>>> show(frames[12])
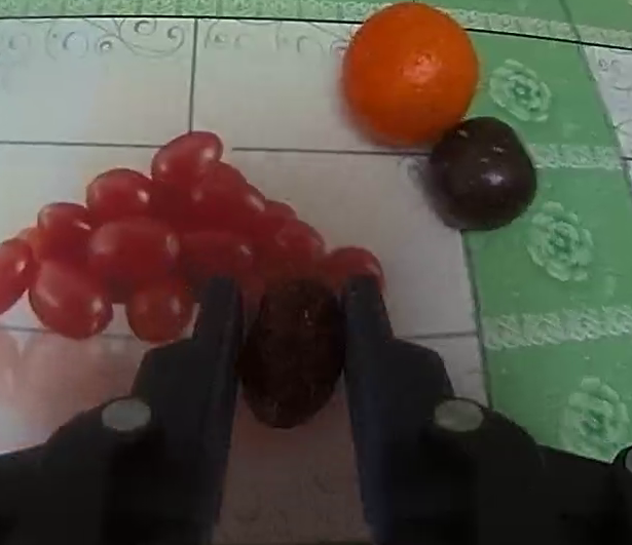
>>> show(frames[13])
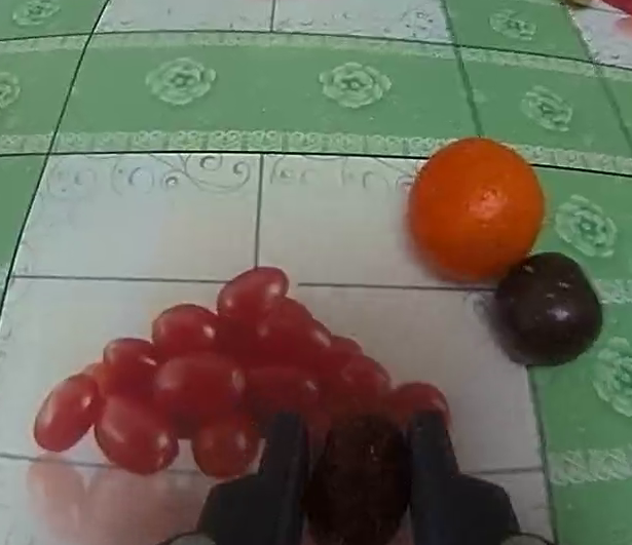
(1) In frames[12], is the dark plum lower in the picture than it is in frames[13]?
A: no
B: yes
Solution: A
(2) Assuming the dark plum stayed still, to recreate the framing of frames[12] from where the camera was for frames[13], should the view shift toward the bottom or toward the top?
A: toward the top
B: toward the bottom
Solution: B
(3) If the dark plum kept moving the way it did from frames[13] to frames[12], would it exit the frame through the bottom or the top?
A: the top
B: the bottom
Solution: A
